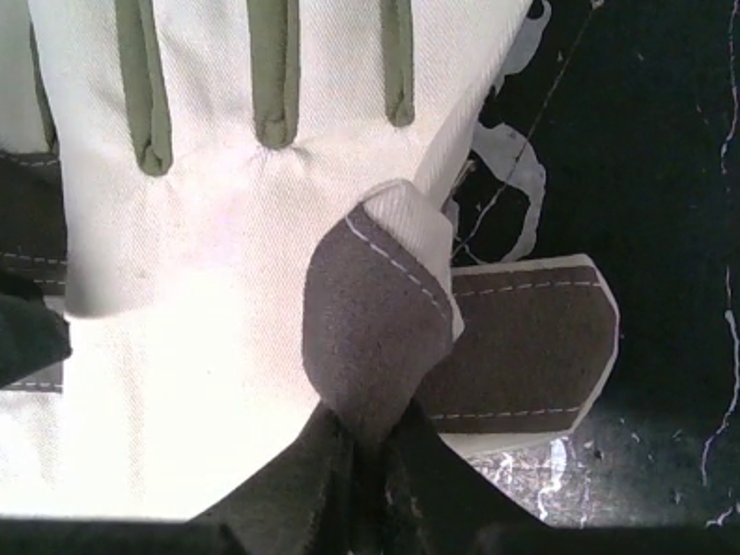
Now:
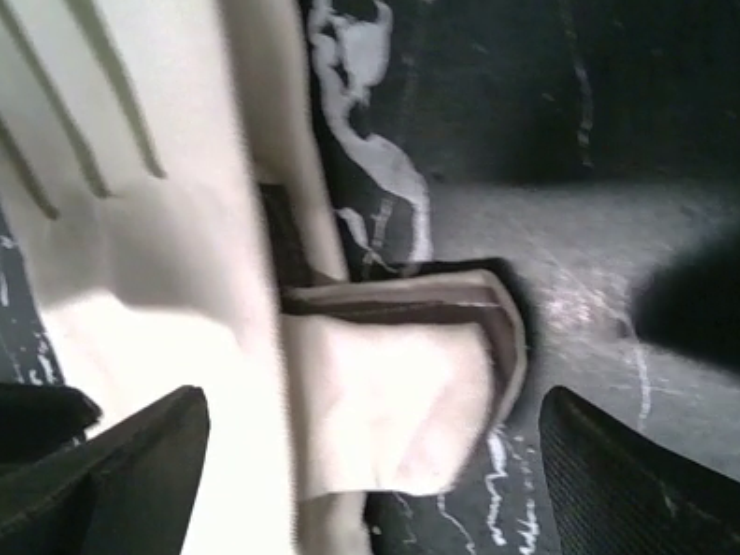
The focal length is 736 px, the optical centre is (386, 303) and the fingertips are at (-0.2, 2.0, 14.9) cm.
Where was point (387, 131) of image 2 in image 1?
[519, 122]
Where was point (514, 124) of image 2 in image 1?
[658, 128]
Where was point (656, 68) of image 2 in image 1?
out of view
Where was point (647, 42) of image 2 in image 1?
out of view
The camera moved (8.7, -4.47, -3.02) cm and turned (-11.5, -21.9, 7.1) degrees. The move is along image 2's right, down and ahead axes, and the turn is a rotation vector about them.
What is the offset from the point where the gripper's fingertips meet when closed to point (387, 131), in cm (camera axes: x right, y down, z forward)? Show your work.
Match in image 1: (519, 122)
Lens distortion: small
Corrected for the turn = (519, 122) rotated by (11.5, 21.9, -7.1) degrees = (834, -132)
Parallax in x = 834 - 387 = 447 px
Pixels from centre = 834 - 386 = 448 px
Depth = (focal length * move right - pixels from centre * move ahead) / parallax = (736 * 8.7 - 448 * (-3.02)) / 447 = (6403.2 - (-1352.96)) / 447 = 7756.16 / 447 = 17.4 cm
Right of the camera = (x - centre x) * depth / focal length = (387 - 386) * 17.4 / 736 = 0.0 cm
Down from the camera = (y - centre y) * depth / focal length = (131 - 303) * 17.4 / 736 = -4.1 cm
From the fingertips = (right, down, depth) - fingertips = (0.0, -4.1, 17.4) - (-0.2, 2.0, 14.9) = (0.2, -6.1, 2.5) cm
Is that point where the fingertips would close? no
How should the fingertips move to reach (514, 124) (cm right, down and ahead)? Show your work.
Match in image 1: (658, 128)
Lens distortion: small
Corrected for the turn = (658, 128) rotated by (11.5, 21.9, -7.1) degrees = (1055, -182)
Parallax in x = 1055 - 514 = 541 px
Pixels from centre = 1055 - 386 = 669 px
Depth = (focal length * move right - pixels from centre * move ahead) / parallax = (736 * 8.7 - 669 * (-3.02)) / 541 = (6403.2 - (-2020.38)) / 541 = 8423.58 / 541 = 15.6 cm
Right of the camera = (x - centre x) * depth / focal length = (514 - 386) * 15.6 / 736 = 2.7 cm
Down from the camera = (y - centre y) * depth / focal length = (124 - 303) * 15.6 / 736 = -3.8 cm
From the fingertips = (right, down, depth) - fingertips = (2.7, -3.8, 15.6) - (-0.2, 2.0, 14.9) = (2.9, -5.8, 0.7) cm
Is that point where the fingertips would close? no
